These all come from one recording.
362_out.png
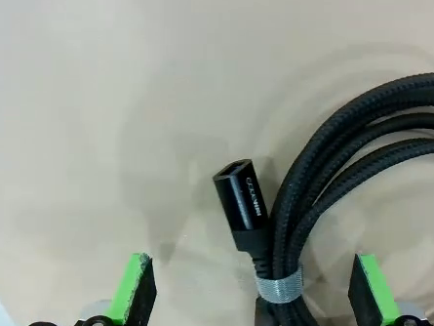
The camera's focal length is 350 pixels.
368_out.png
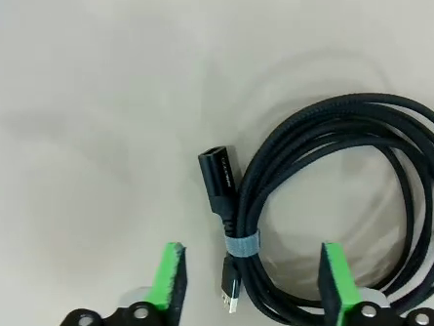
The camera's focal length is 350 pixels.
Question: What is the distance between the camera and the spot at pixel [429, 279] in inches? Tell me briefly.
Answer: Estimated at 6.6in.

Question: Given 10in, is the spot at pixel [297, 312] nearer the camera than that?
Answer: yes

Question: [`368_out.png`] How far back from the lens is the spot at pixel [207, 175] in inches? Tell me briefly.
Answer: It's 6.7in away.

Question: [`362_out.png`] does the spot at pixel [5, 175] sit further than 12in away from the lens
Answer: no

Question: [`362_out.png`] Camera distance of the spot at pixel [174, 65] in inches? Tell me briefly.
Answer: That's 5.3in.

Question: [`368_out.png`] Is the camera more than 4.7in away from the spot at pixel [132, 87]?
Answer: yes

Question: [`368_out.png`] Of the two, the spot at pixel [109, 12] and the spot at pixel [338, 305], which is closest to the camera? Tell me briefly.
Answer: It looks like the spot at pixel [338, 305] is nearer.

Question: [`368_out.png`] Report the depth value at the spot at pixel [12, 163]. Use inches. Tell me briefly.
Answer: Roughly 7.7in.

